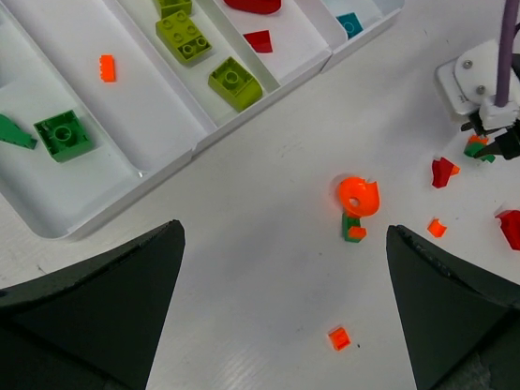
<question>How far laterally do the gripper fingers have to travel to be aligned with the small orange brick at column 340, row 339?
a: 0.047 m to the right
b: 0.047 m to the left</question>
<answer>a</answer>
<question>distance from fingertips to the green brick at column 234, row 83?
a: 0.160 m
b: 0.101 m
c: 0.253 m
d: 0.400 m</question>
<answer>c</answer>
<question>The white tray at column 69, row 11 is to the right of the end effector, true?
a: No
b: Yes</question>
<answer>a</answer>
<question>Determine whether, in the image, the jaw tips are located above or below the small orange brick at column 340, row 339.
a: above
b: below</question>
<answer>a</answer>
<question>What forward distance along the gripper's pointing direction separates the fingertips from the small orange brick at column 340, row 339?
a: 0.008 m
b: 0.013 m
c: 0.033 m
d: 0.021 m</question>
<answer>c</answer>
